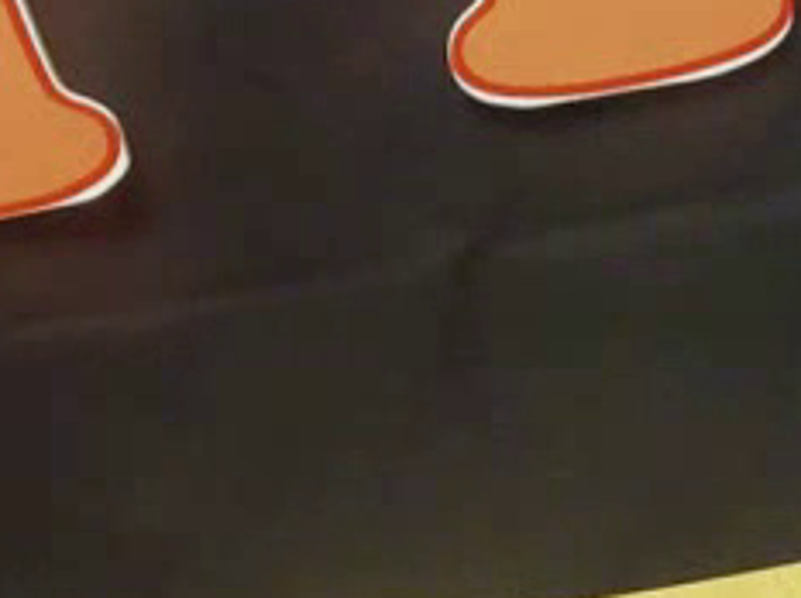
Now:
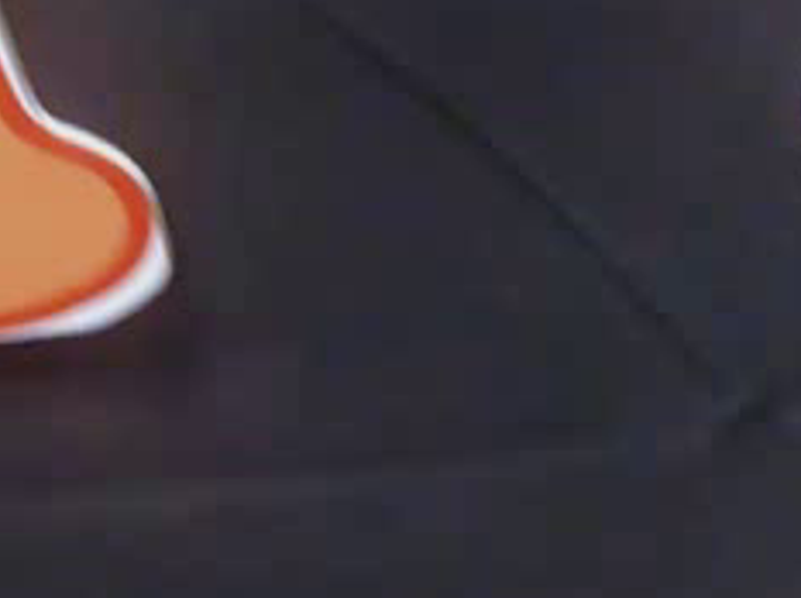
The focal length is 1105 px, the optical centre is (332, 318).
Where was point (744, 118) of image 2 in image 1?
[415, 70]
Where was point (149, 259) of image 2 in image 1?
[119, 161]
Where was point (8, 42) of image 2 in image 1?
[46, 53]
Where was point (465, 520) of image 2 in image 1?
[316, 324]
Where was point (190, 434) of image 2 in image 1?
[150, 269]
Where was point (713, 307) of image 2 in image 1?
[427, 178]
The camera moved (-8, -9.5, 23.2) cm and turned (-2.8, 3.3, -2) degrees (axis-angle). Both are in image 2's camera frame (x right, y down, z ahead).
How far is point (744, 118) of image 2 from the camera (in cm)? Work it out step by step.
In image 1: (415, 70)
Lens distortion: too large to triangulate
Estimated depth ≈ 23.8 cm
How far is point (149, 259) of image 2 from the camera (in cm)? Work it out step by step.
In image 1: (119, 161)
Lens distortion: too large to triangulate
Estimated depth ≈ 26.0 cm
